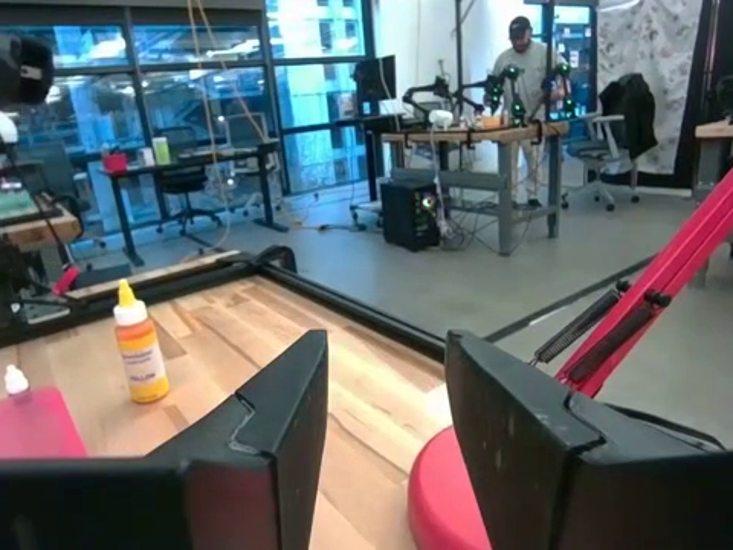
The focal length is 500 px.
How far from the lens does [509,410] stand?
0.261 feet

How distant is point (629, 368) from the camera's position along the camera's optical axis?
6.373ft

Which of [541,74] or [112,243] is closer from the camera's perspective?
[541,74]

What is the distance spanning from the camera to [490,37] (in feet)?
11.655

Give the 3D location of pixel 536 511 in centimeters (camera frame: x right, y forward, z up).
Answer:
(2.5, 7.3, -3.4)

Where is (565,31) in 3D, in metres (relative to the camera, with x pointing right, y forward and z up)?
(1.620, 4.073, 1.985)

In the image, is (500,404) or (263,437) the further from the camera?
(500,404)

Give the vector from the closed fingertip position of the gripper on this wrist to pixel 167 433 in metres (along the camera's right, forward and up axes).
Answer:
(-0.177, 0.308, -0.116)

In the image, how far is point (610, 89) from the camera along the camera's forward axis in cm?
406.5

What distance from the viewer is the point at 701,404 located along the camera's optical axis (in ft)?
5.553

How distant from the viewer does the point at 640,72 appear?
13.353 feet

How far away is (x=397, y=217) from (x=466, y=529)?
3.651 meters

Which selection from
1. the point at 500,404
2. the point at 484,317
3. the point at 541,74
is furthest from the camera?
the point at 541,74

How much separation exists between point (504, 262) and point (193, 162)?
8.617ft

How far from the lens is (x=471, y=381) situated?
95mm

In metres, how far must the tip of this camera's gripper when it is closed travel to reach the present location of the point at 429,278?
3.022

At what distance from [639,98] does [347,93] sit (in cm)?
257.3

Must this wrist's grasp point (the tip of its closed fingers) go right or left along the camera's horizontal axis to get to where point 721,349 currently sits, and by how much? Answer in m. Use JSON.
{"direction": "right", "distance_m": 1.411}

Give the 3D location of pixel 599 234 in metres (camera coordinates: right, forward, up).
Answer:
(1.691, 3.660, 0.296)

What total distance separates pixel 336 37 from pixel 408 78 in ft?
4.296

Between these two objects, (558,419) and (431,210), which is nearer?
(558,419)

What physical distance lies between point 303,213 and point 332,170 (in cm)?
54.1

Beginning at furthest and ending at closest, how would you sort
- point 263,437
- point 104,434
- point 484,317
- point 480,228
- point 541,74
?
point 480,228
point 541,74
point 484,317
point 104,434
point 263,437

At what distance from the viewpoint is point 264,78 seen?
454.7cm

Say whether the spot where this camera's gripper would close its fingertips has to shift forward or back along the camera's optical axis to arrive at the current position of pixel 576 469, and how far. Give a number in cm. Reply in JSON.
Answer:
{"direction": "back", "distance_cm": 4.7}

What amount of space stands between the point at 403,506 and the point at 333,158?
4.856m

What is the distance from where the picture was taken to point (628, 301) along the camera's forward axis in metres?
0.290
